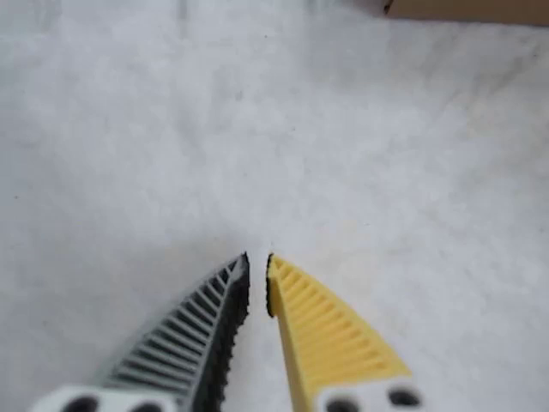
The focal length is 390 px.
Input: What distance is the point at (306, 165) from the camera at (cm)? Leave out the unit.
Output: 18.9
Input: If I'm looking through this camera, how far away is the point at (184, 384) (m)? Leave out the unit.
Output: 0.080
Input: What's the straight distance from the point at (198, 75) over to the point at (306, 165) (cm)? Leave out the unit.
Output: 7.1
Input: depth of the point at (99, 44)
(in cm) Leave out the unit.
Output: 19.4
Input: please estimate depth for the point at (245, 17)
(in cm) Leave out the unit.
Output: 19.4
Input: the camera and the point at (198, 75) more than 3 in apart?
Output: yes
